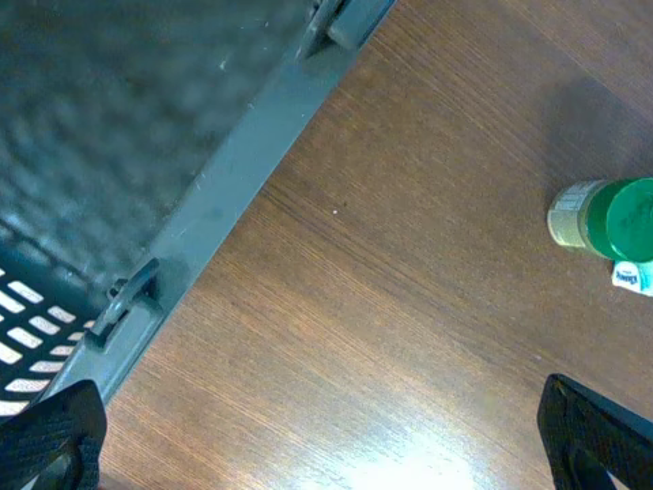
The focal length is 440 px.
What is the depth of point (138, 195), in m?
0.364
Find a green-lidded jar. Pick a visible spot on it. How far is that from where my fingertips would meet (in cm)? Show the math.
Where the fingertips would meet: pixel (320, 402), depth ≈ 9.5 cm
Green-lidded jar: pixel (615, 218), depth ≈ 33.7 cm
Forward = object depth - fingertip depth = 33.7 - 9.5 = 24.2 cm
Right of the fingertips ≈ 22.4 cm
Down from the fingertips ≈ -5.5 cm
Total distance = √(forward² + right² + down²) = √(24.2² + 22.4² + (-5.5)²) = 33.4 cm
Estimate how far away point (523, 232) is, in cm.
42.1
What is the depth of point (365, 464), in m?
0.432
